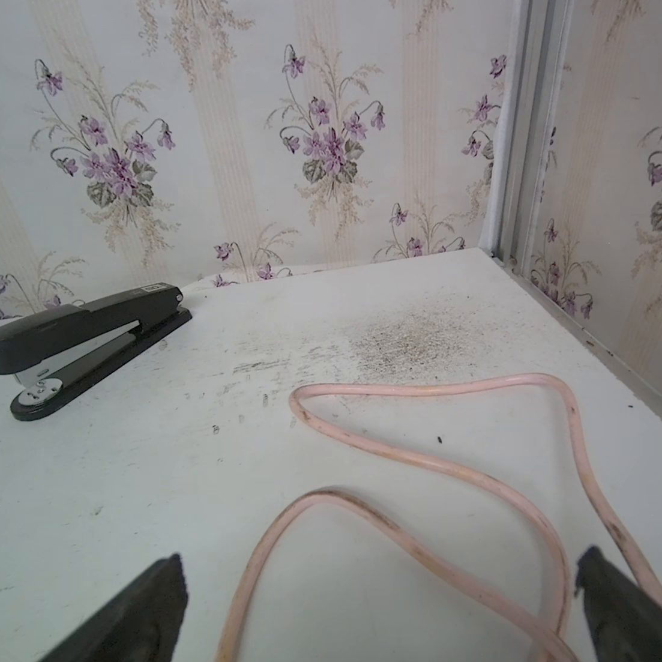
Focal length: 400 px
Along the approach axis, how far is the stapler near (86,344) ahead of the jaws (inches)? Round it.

That'd be 9 inches.

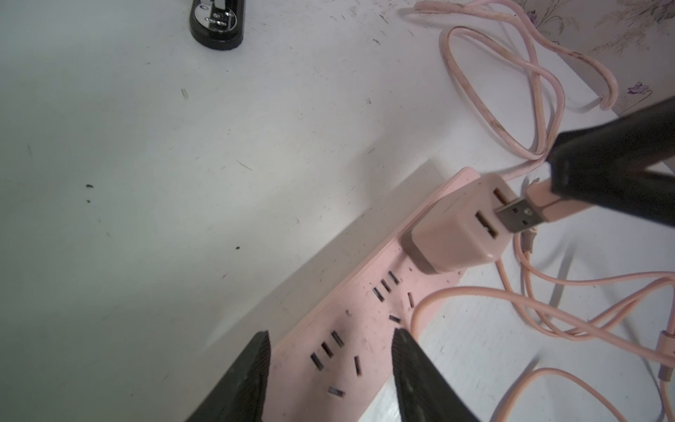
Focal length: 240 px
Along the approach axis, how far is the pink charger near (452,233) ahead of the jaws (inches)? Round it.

That'd be 1 inch.

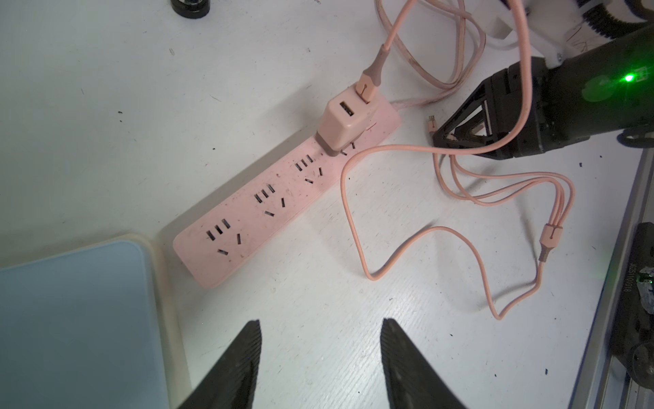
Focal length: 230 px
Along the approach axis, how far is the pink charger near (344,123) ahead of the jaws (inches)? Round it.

That'd be 4 inches.

